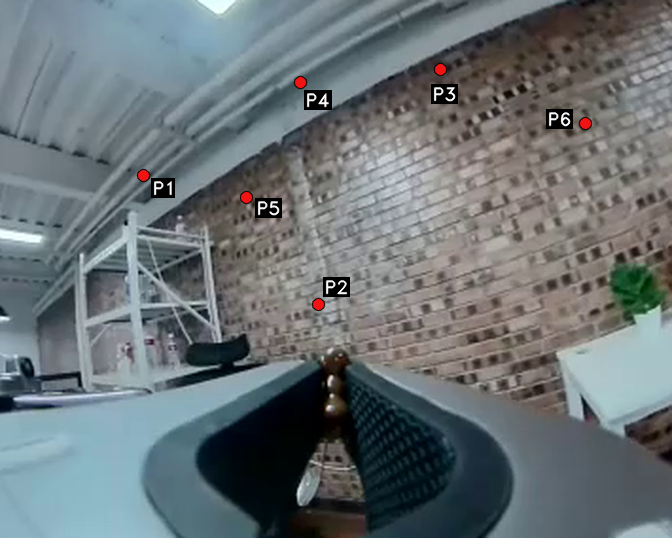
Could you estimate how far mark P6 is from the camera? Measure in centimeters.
93cm

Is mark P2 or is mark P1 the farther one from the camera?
Mark P1

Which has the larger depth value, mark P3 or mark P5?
Mark P5

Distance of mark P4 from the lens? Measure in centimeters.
165cm

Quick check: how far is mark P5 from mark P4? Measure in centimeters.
87cm

